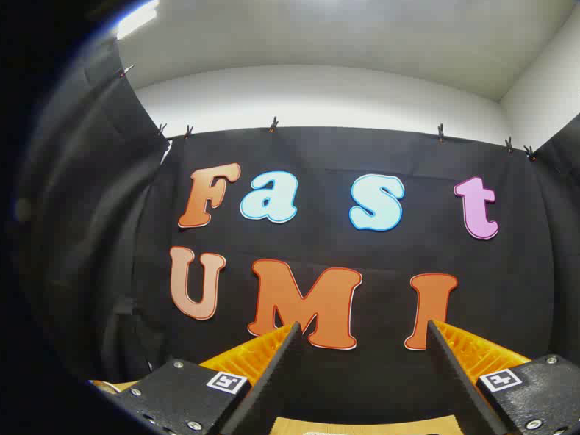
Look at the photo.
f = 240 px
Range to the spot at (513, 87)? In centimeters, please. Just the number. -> 101.1
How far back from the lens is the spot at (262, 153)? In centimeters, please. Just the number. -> 99.2
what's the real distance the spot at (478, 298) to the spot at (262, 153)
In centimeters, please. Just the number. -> 101.2
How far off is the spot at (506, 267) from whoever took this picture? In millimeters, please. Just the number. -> 520
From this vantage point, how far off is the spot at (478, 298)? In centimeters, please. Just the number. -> 51.8
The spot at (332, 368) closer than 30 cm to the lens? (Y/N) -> N
